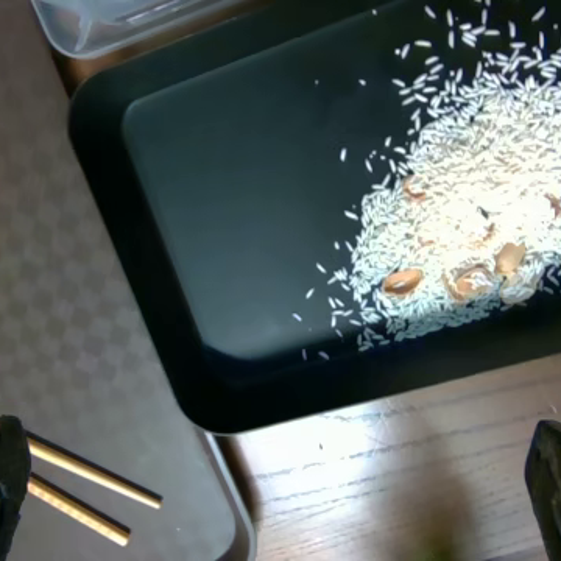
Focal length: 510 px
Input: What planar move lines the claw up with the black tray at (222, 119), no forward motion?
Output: Left 2.7 centimeters and up 3.8 centimeters.
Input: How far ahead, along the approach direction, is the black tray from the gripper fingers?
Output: 19.7 centimeters.
